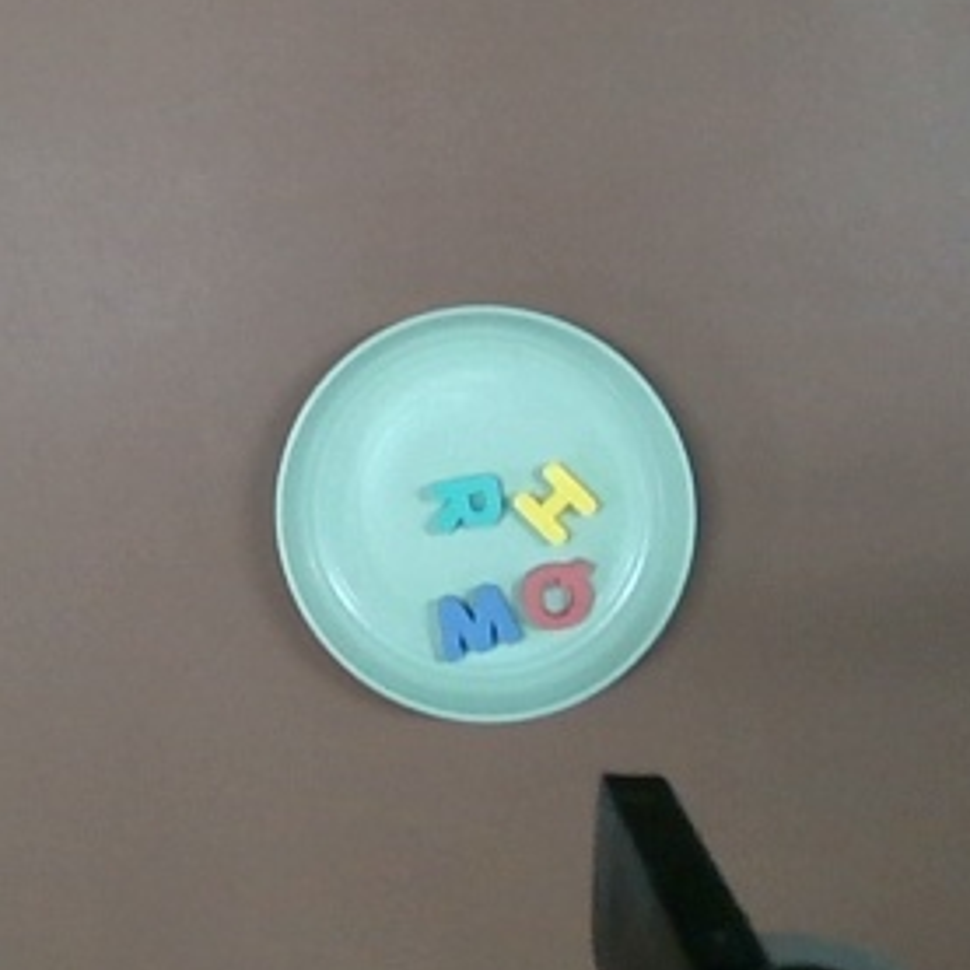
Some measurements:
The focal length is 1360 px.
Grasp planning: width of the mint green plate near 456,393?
approx. 19.9 cm
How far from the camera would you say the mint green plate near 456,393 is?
approx. 67.3 cm
